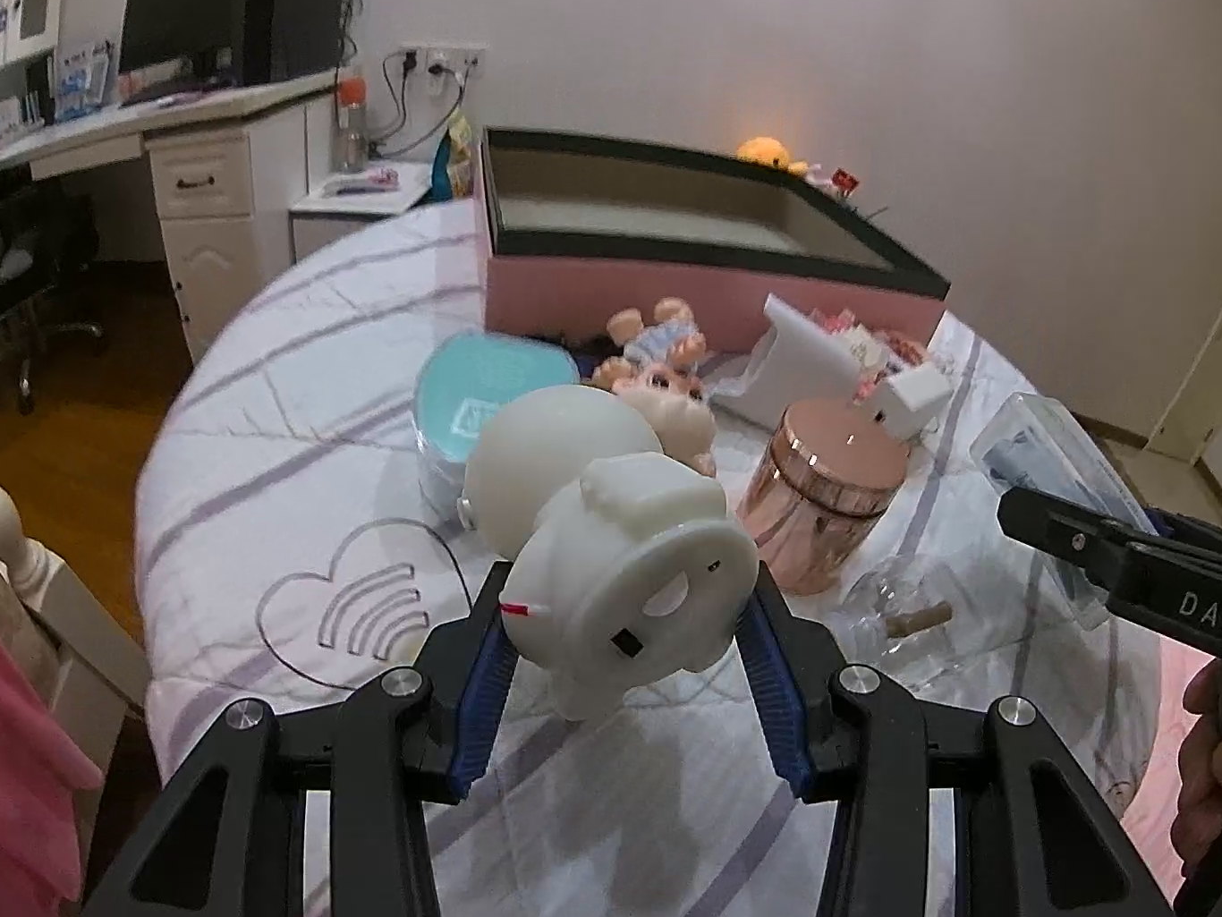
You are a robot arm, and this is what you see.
The rose-gold jar appears at a camera distance of 15.1 cm.
Between the teal-lidded container and the white astronaut toy, the one closer to the camera is the white astronaut toy.
The breadth of the white astronaut toy is about 4.2 cm.
